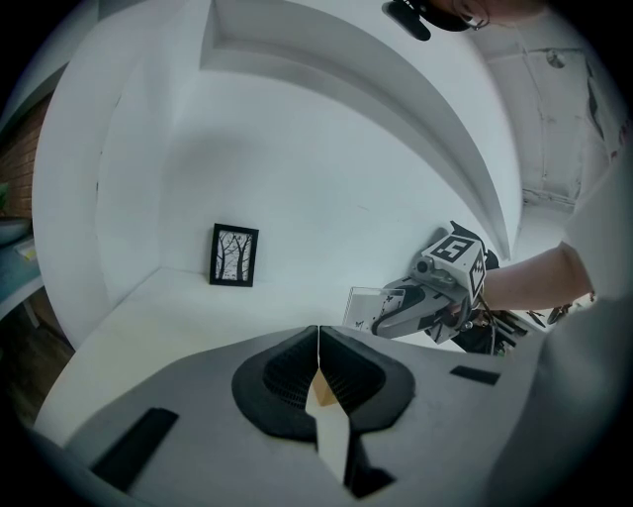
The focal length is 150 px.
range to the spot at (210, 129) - 10 inches
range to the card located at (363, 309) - 6 inches
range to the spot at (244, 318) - 11 inches
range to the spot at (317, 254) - 18 inches
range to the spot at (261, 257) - 16 inches
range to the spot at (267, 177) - 13 inches
